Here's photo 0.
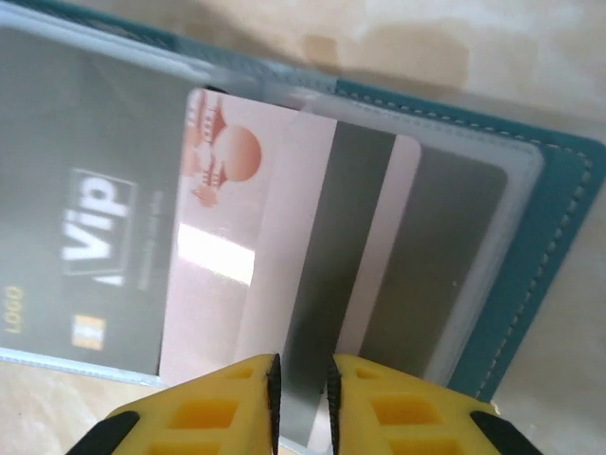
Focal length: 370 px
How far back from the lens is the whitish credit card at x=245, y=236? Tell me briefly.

0.090 m or so.

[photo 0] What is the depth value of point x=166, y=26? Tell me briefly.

It's about 0.106 m away.

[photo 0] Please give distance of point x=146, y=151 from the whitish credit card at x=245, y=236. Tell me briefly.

Around 0.032 m, point to point.

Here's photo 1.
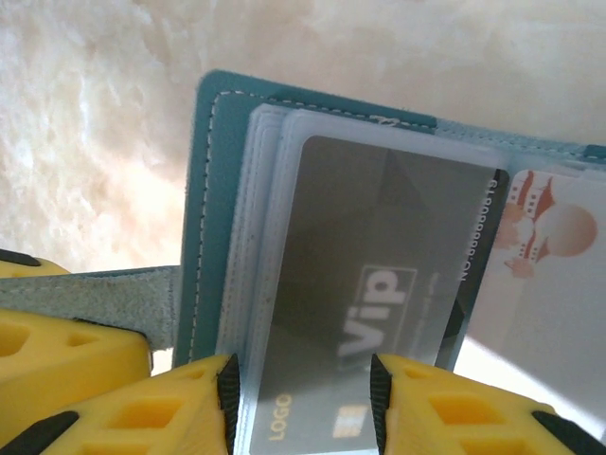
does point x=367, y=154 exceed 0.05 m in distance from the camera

yes

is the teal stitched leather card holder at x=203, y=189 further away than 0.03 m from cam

yes

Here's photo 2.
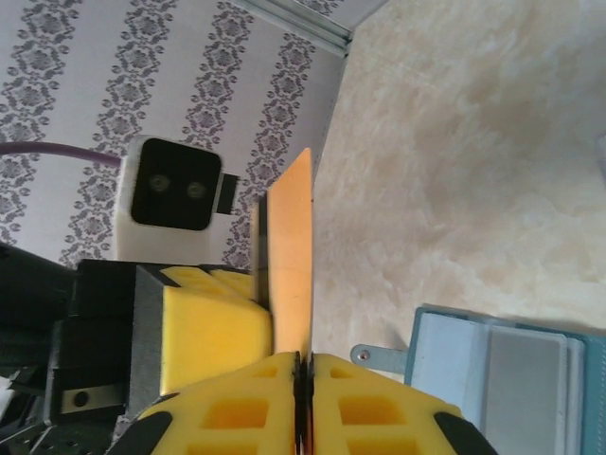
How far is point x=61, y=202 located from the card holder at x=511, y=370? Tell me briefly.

Roughly 0.675 m.

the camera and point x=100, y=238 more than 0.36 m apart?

yes

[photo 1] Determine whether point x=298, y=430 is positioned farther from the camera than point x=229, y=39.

no

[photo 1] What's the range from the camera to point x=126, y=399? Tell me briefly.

0.069 m.

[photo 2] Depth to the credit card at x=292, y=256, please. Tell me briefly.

0.104 m.

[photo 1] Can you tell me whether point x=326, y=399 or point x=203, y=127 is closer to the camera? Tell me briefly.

Point x=203, y=127 is nearer the lens.

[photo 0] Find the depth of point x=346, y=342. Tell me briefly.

The depth is 0.091 m.

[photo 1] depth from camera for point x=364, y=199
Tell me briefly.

I'd estimate 0.083 m.

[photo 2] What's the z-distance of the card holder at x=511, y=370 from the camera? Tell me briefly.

0.237 m from the camera.

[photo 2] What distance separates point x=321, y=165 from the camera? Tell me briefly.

0.656 m from the camera.

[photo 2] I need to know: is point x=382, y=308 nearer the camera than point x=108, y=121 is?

yes

